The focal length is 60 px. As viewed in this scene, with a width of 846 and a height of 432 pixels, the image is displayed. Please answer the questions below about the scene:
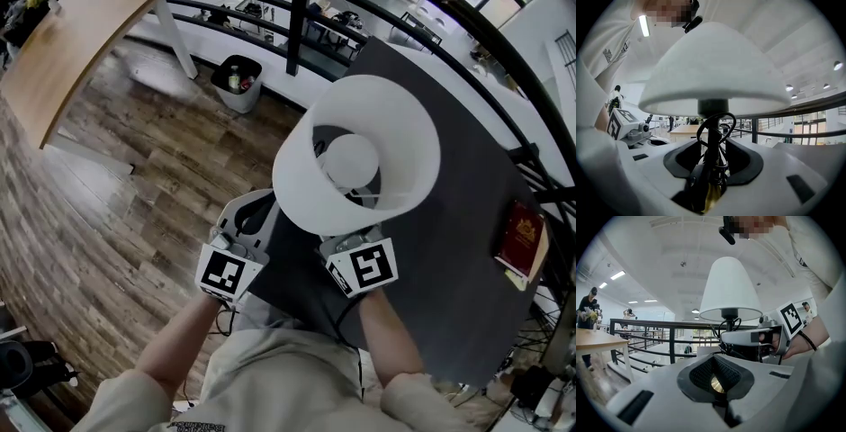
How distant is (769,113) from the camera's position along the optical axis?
1.630 feet
